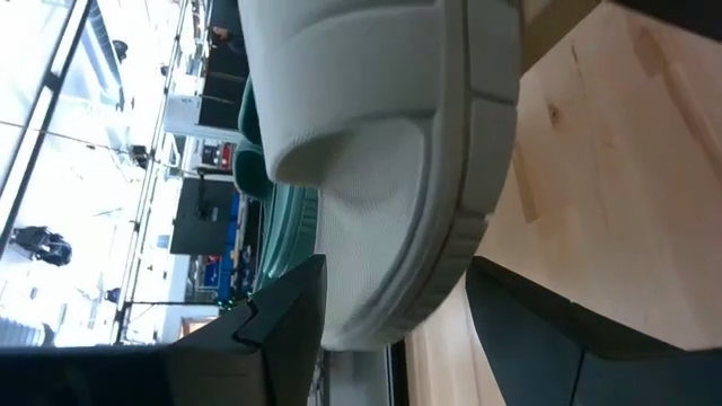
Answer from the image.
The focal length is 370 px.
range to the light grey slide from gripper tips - 6 centimeters
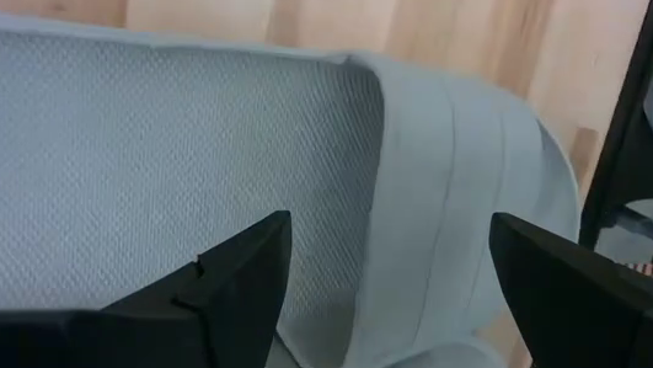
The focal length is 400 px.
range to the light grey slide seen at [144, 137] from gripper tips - 7 centimeters
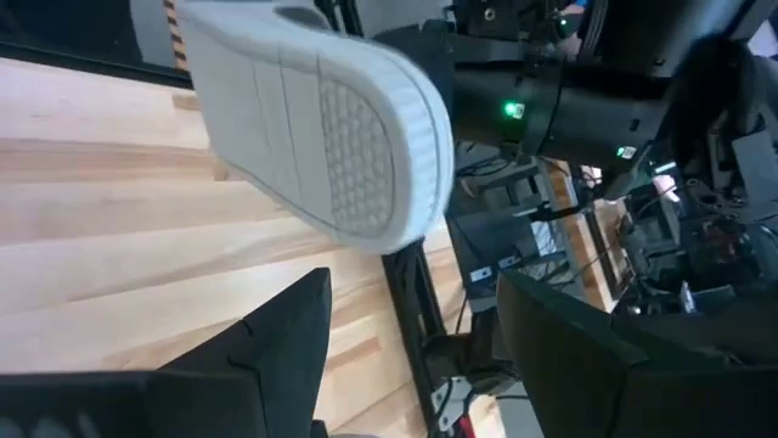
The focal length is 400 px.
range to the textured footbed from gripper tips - 8 centimeters
